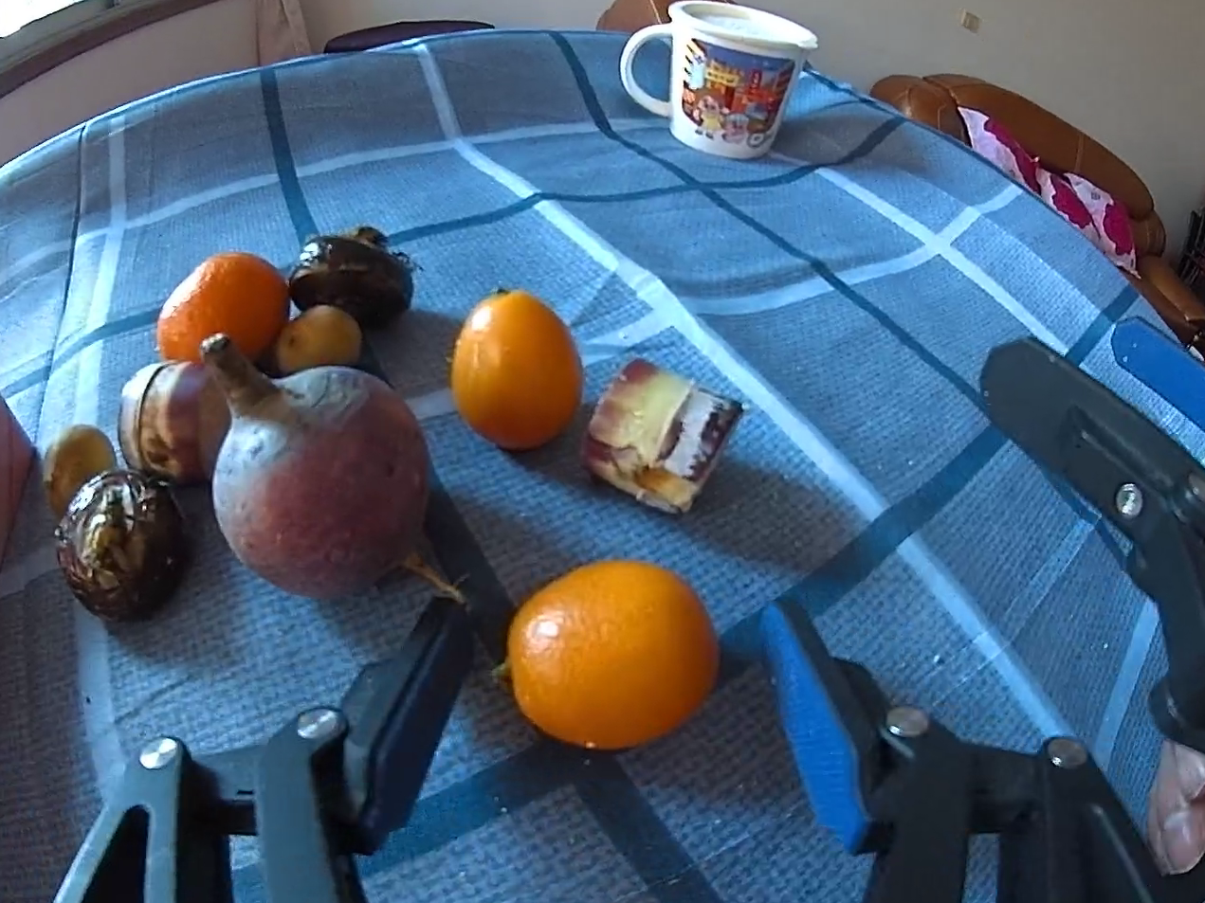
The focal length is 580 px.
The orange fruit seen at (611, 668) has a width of 1.5 inches.
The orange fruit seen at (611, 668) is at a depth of 3.7 inches.
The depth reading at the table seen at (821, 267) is 10.1 inches.
